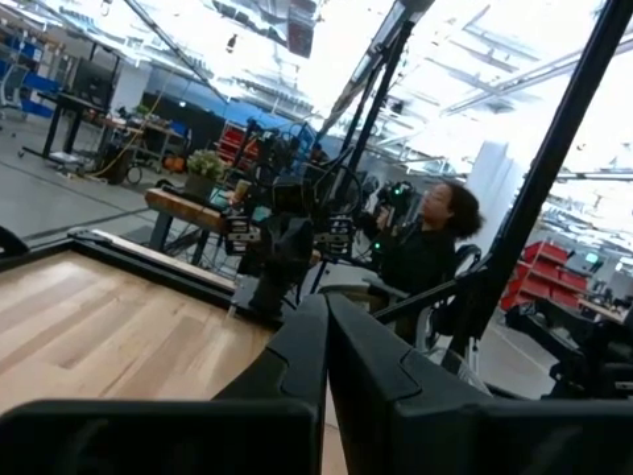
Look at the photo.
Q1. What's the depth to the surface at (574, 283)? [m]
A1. Roughly 5.24 metres.

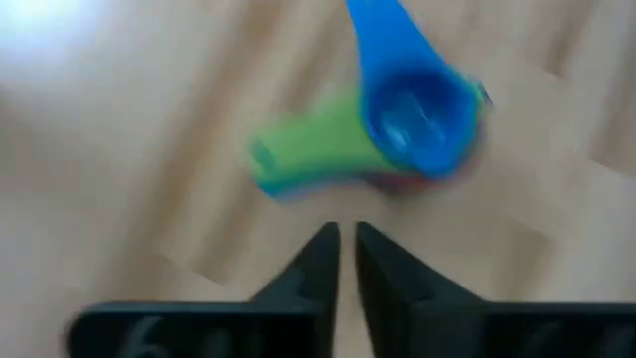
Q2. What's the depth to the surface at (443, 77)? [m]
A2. Roughly 0.19 metres.

